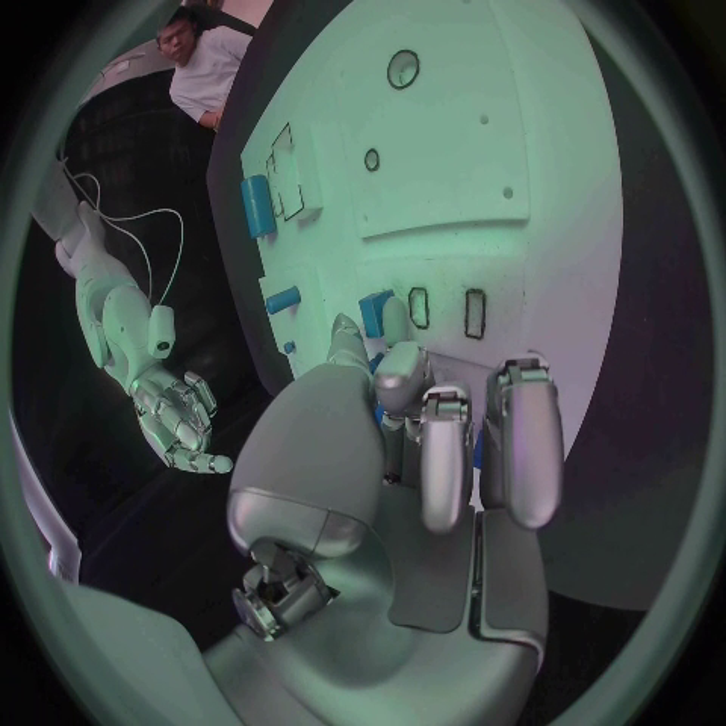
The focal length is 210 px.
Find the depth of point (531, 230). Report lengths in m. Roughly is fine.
0.08m

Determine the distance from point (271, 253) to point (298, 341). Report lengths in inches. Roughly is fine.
4in

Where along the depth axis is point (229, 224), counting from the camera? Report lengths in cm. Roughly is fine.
34cm

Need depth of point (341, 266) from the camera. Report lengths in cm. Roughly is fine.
17cm

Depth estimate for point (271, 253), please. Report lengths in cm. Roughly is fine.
24cm

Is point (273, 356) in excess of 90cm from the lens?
no

